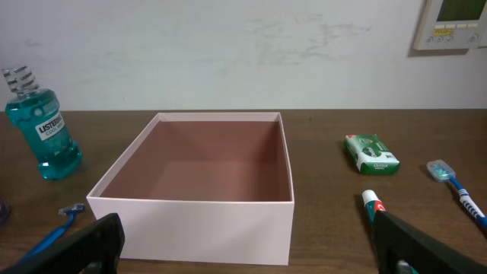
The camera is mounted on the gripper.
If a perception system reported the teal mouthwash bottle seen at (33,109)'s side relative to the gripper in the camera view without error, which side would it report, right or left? Left
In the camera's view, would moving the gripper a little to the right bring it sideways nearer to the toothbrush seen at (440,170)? Yes
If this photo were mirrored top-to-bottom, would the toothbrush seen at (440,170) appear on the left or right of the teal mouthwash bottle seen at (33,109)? Right
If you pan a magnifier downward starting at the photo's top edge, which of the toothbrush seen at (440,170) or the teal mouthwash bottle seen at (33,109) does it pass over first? The teal mouthwash bottle
